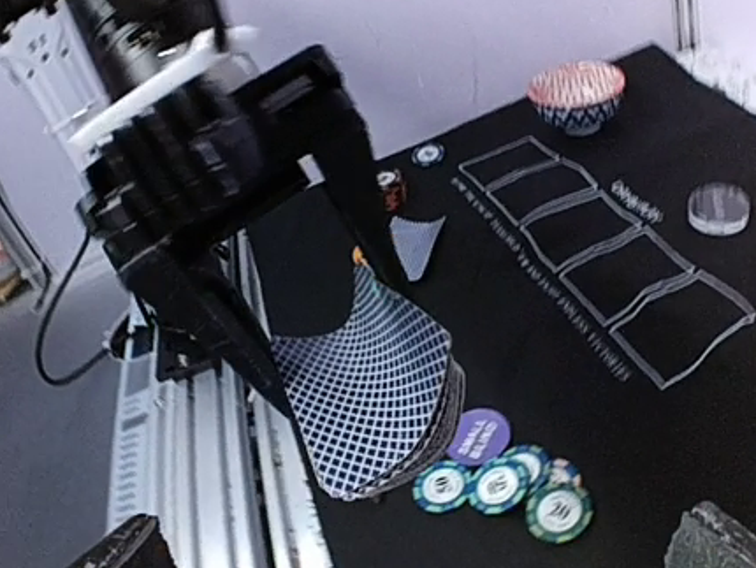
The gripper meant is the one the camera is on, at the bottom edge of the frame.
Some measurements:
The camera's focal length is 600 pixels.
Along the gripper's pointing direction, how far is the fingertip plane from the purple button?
237 mm.
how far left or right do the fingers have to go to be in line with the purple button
44 mm to the right.
